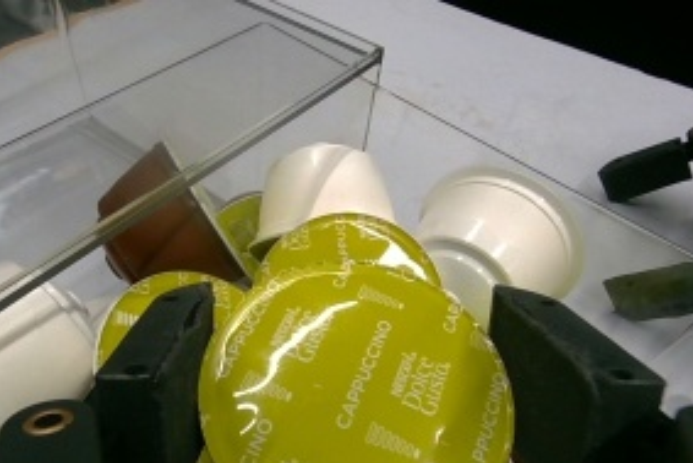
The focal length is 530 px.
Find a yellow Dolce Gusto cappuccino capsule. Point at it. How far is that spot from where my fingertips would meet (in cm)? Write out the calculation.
Where the fingertips would meet: pixel (344, 329), depth ~ 11.4 cm
Yellow Dolce Gusto cappuccino capsule: pixel (353, 395), depth ~ 8.8 cm
Forward = object depth - fingertip depth = 8.8 - 11.4 = -2.6 cm
Right of the fingertips ~ -0.1 cm
Down from the fingertips ~ 0.9 cm
Straight-line distance = sqrt(forward**2 + right**2 + down**2) = sqrt((-2.6)**2 + (-0.1)**2 + 0.9**2) = 2.8 cm
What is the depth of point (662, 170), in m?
0.369
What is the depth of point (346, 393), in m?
0.088
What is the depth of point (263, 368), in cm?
9.0
